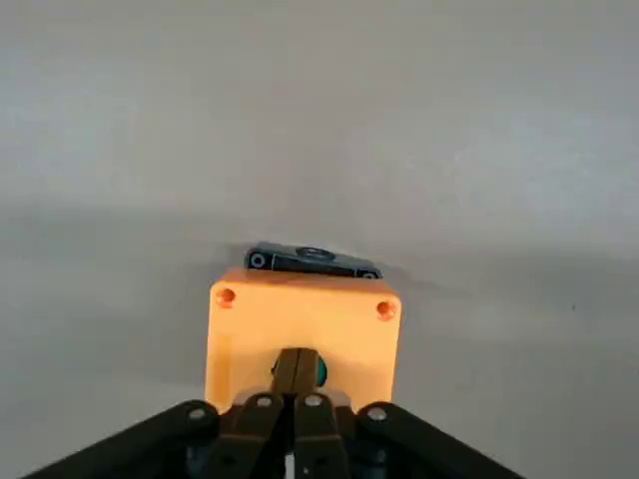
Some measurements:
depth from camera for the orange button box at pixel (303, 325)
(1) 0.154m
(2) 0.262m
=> 1
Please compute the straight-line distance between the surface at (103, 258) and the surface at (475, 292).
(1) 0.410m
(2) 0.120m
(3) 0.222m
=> 3
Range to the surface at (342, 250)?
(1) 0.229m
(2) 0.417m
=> 1
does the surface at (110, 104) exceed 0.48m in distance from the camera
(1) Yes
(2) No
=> 2
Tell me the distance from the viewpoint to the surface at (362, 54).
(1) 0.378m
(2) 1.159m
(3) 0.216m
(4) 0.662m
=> 3
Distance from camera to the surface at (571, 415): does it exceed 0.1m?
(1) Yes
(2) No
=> 1
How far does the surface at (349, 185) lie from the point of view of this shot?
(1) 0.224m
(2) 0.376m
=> 1
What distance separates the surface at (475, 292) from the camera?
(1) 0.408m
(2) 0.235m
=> 2
